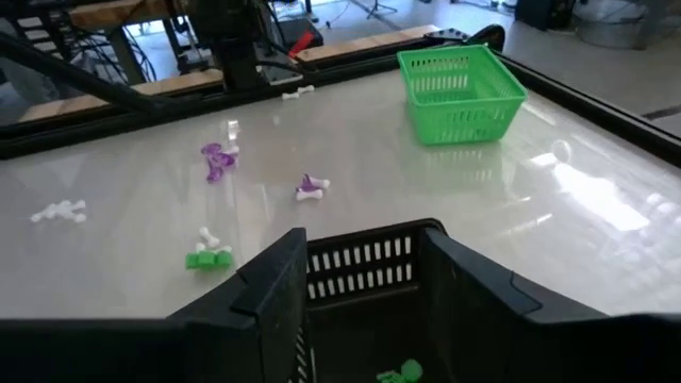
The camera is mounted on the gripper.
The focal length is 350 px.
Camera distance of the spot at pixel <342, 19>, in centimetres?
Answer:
370.4
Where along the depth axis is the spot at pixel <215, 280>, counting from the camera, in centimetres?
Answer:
27.1
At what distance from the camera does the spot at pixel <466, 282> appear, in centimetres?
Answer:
7.7
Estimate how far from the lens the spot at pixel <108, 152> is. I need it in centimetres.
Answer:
44.2
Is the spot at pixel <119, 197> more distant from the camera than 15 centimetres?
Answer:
yes
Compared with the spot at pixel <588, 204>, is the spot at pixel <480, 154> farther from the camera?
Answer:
yes
